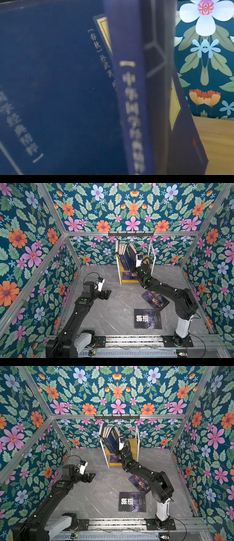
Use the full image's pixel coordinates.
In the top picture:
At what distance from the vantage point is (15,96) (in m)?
0.087

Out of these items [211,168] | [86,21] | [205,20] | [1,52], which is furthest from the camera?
[205,20]

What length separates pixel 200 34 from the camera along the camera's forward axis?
0.304 meters

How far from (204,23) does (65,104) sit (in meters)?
0.287

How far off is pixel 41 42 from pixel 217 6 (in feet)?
0.942

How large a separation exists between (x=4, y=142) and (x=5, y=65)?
0.029 meters

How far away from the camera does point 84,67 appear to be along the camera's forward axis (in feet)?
0.347

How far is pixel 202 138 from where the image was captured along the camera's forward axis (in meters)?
0.226

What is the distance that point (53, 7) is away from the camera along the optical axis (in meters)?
0.097

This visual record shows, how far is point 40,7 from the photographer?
0.309 ft

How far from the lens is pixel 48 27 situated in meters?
0.096

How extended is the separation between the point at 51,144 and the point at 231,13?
1.009 feet

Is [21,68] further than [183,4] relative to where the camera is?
No

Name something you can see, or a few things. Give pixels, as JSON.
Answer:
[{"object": "navy book", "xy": [136, 96]}]

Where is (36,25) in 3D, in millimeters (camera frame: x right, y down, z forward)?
(-37, -28, 93)

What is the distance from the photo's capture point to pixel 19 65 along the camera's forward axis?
0.088 metres

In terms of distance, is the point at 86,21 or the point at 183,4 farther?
the point at 183,4

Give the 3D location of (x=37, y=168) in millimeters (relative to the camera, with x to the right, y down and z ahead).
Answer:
(-33, 32, 89)
